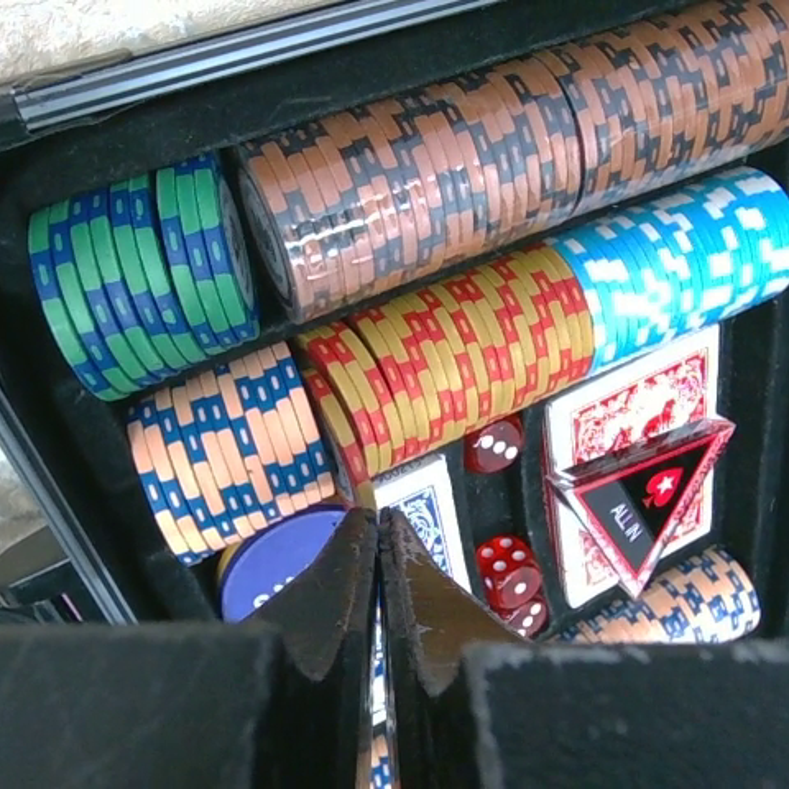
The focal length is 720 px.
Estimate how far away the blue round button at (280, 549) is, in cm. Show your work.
Real span ≈ 3.6 cm
Opposite edges: (220, 602), (332, 505)
Apparent span = √((332 − 220)² + (602 − 505)²) = 148 px
Distance = focal length × real span ÷ apparent span = 720 × 3.6 ÷ 148 = 17.5 cm
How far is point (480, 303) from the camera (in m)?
0.167
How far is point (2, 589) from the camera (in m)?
0.143
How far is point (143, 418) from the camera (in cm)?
14.9
